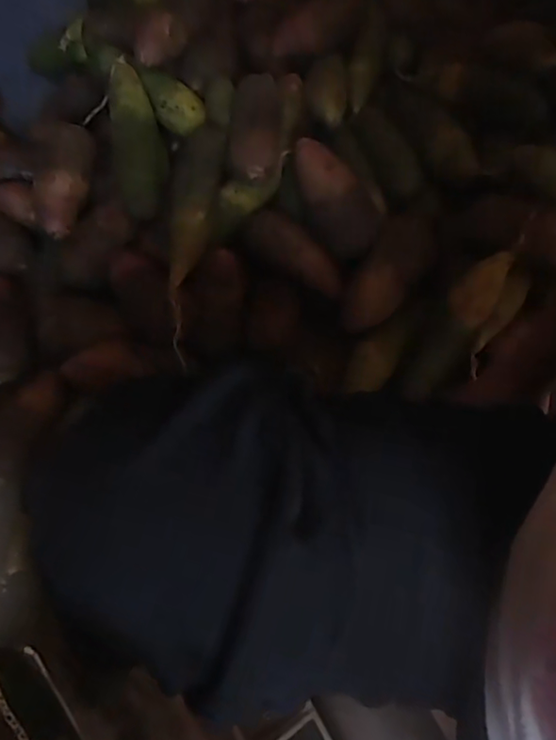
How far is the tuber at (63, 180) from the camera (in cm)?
73.2
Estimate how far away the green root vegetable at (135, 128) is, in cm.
73.2
